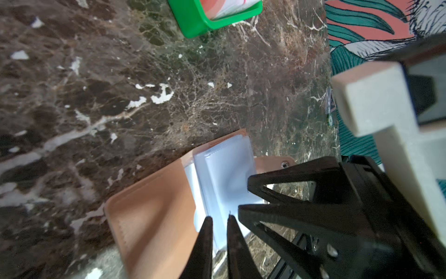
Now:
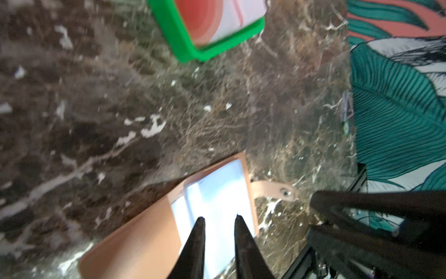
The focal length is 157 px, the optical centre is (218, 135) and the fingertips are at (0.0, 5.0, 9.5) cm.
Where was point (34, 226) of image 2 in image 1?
[47, 179]
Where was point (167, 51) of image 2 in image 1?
[174, 26]
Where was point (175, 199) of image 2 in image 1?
[187, 164]
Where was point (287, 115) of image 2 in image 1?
[280, 101]
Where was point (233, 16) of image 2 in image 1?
out of view
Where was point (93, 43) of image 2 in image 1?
[107, 6]
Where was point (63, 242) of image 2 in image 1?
[76, 199]
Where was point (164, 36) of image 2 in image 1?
[172, 11]
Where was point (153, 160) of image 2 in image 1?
[162, 127]
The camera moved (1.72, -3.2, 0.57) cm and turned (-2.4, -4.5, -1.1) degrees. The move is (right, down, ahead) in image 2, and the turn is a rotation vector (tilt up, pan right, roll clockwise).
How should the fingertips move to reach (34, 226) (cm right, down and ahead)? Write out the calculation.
In image 1: (47, 179)
Lens distortion: small
With the camera's turn undone = (47, 179) rotated by (2.4, 4.5, 1.1) degrees = (73, 166)
Disparity in y = 166 − 226 = -60 px
Pixels from centre = 166 − 135 = 31 px
Depth = (focal length × move down − pixels from centre × move ahead) / disparity = (157 × (-3.2) − 31 × 0.57) / (-60) = (-502.4 − 17.67) / (-60) = -520.07 / (-60) = 8.7 cm
Right of the camera ≈ -10.2 cm
Down from the camera ≈ 4.8 cm
Offset = (right, down, depth) − fingertips = (-10.2, 4.8, 8.7) − (0.0, 5.0, 9.5) = (-10.2, -0.2, -0.8) cm
Between the fingers? no
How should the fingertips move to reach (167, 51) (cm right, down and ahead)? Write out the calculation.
In image 1: (174, 26)
Lens distortion: small
With the camera's turn undone = (174, 26) rotated by (2.4, 4.5, 1.1) degrees = (188, 17)
Disparity in y = 17 − 51 = -34 px
Pixels from centre = 17 − 135 = -118 px
Depth = (focal length × move down − pixels from centre × move ahead) / disparity = (157 × (-3.2) − (-118) × 0.57) / (-34) = (-502.4 − (-67.26)) / (-34) = -435.14 / (-34) = 12.8 cm
Right of the camera ≈ -4.2 cm
Down from the camera ≈ -6.4 cm
Offset = (right, down, depth) − fingertips = (-4.2, -6.4, 12.8) − (0.0, 5.0, 9.5) = (-4.2, -11.4, 3.3) cm
Between the fingers? no
